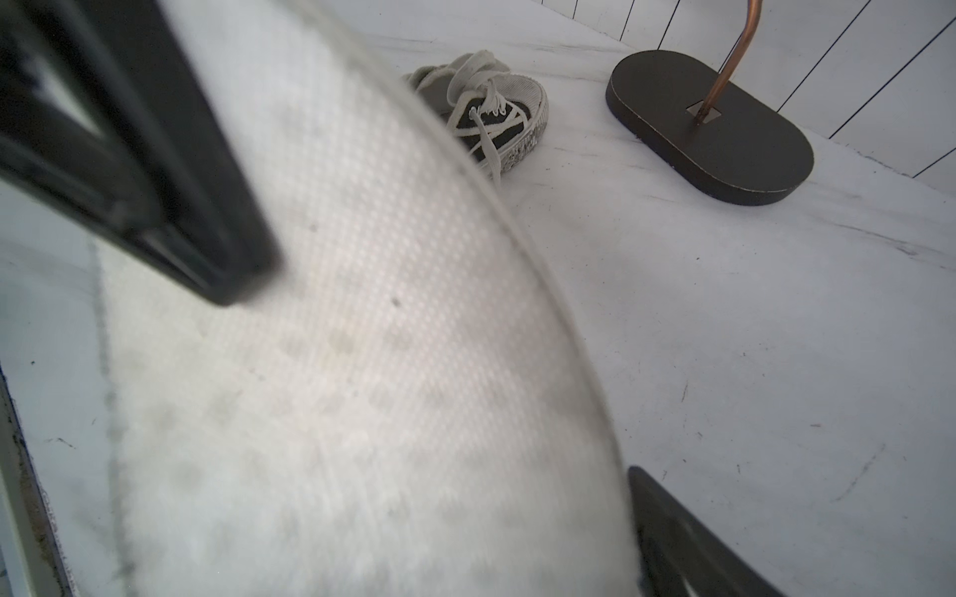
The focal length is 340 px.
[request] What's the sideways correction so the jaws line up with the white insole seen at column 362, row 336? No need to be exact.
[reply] left by 2 centimeters
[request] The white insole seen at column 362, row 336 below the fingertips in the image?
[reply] no
